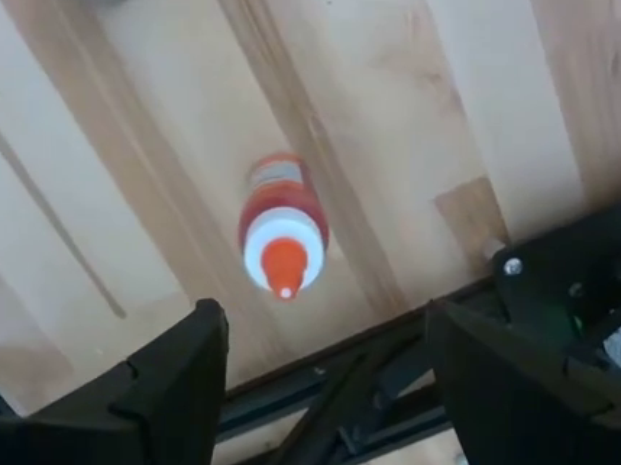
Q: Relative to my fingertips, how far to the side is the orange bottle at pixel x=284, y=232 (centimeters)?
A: 1.0 to the left
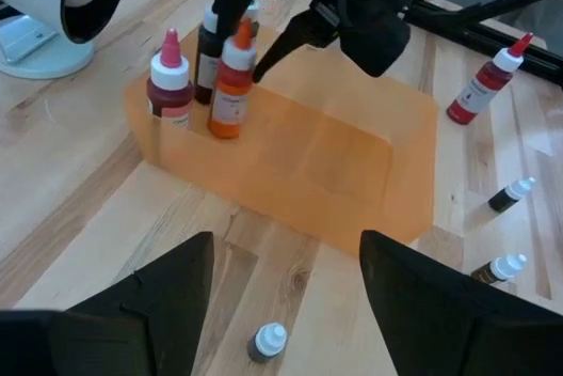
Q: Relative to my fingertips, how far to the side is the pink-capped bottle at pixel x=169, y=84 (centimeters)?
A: 7.5 to the left
